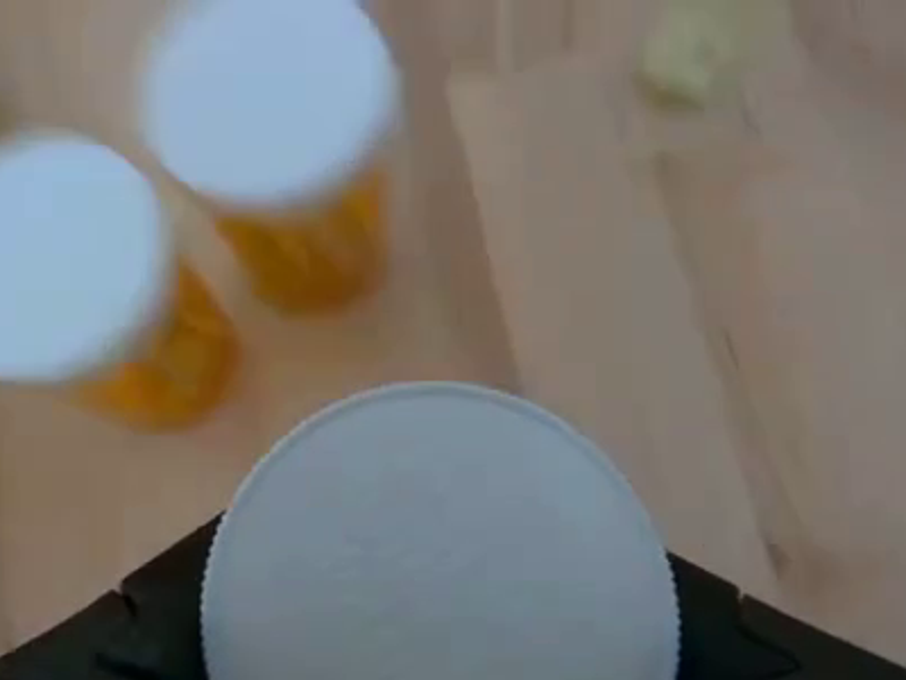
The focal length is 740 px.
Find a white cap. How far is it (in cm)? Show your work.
Pixel: (440, 610)
Endpoints: (202, 599), (673, 599)
Span in pixels = 673 - 202 = 471 px
Real span: about 4.6 cm
Depth = focal length * real span / span in pixels = 740 * 4.6 / 471 = 7.2 cm
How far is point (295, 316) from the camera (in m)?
0.20
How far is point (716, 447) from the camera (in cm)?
19.9
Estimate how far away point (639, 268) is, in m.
0.20
